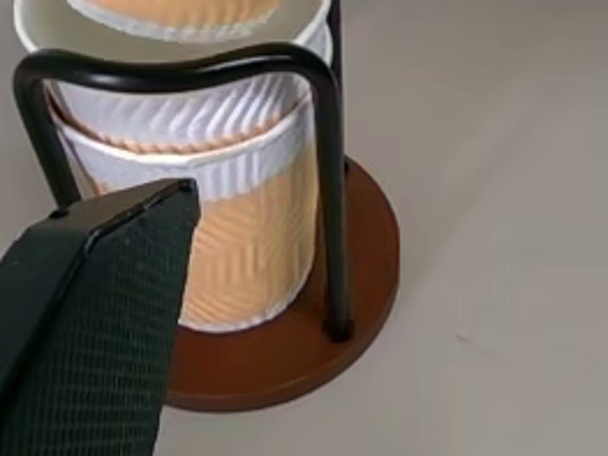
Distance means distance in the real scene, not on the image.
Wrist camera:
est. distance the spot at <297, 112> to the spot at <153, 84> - 37mm
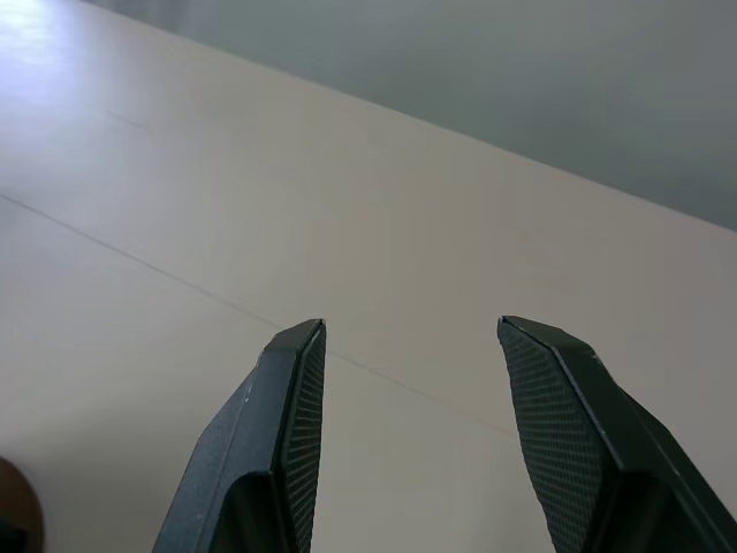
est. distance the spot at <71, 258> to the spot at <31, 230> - 43mm
